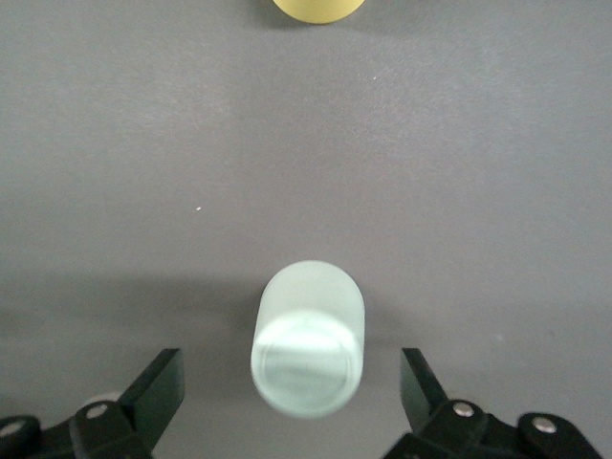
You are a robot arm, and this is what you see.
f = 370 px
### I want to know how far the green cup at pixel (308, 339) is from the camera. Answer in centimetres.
Roughly 17.5 cm.

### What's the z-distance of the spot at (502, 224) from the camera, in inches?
Roughly 10.1 in.

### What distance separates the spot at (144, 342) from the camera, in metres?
Roughly 0.272 m.

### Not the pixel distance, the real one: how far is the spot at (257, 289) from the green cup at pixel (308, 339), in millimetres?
Roughly 98 mm.

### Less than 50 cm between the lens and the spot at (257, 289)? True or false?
True.

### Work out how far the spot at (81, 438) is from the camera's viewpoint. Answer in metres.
Roughly 0.093 m.

